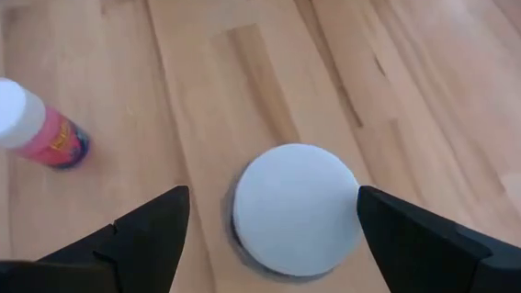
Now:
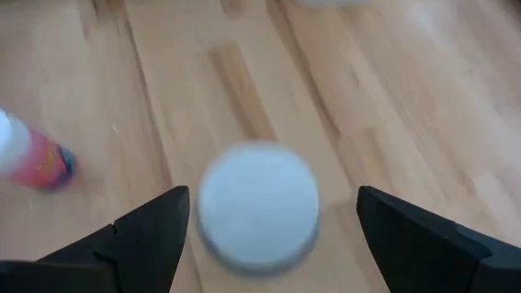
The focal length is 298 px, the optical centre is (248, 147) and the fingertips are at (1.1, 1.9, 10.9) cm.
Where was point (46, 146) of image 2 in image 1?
[61, 123]
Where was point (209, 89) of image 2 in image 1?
[226, 72]
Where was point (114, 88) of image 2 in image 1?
[130, 68]
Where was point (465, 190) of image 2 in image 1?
[495, 188]
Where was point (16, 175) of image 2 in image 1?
[30, 151]
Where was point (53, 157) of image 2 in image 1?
[68, 135]
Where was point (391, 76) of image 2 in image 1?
[420, 65]
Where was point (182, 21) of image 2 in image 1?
[201, 0]
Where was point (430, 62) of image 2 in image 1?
[462, 52]
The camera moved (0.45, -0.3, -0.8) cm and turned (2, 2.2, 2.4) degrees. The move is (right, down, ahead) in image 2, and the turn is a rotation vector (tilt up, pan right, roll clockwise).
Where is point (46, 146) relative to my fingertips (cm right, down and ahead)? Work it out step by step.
Same point in image 1: (61, 123)
Lens distortion: small
Without the rotation = (61, 123) rotated by (-2, -2.2, -2.4) degrees = (44, 141)
Disparity in y = 141 − 146 = -5 px, too small to triangulate
Depth ≈ 20.7 cm
Right of the camera ≈ -14.2 cm
Down from the camera ≈ -0.1 cm
From the fingertips = (right, down, depth) − fingertips = (-14.2, -0.1, 20.7) − (1.1, 1.9, 10.9) = (-15.3, -2.0, 9.8) cm
Would closing now pinch that exact spot? no
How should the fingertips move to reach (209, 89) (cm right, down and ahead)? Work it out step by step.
Same point in image 1: (226, 72)
Lens distortion: small
Without the rotation = (226, 72) rotated by (-2, -2.2, -2.4) degrees = (212, 84)
Disparity in y = 84 − 89 = -5 px, too small to triangulate
Depth ≈ 27.2 cm
Right of the camera = (x − centre x) × depth ÷ focal length = (209 − 248) × 27.2 ÷ 298 = -3.6 cm
Down from the camera = (y − centre y) × depth ÷ focal length = (89 − 147) × 27.2 ÷ 298 = -5.3 cm
From the fingertips = (right, down, depth) − fingertips = (-3.6, -5.3, 27.2) − (1.1, 1.9, 10.9) = (-4.7, -7.2, 16.3) cm
Would closing now pinch that exact spot? no
